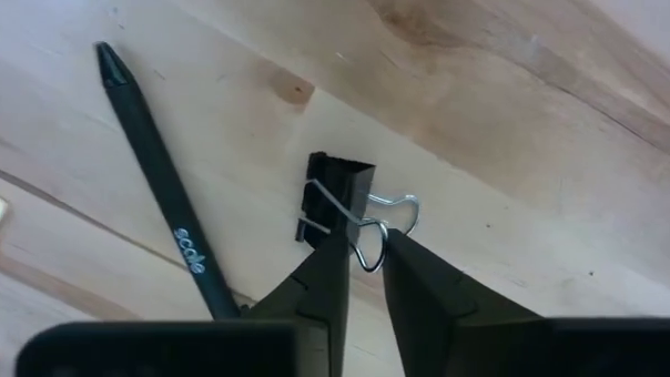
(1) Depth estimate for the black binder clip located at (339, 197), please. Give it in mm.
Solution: 115
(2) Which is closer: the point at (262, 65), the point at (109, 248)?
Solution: point at (262, 65)
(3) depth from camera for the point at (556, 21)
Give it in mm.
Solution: 100
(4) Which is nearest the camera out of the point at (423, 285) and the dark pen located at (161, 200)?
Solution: point at (423, 285)
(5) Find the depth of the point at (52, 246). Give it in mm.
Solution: 141
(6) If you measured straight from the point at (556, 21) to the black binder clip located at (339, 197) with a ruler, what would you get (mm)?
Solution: 80
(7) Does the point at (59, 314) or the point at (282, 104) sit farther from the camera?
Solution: point at (59, 314)
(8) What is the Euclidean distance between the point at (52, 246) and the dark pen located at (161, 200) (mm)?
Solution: 57
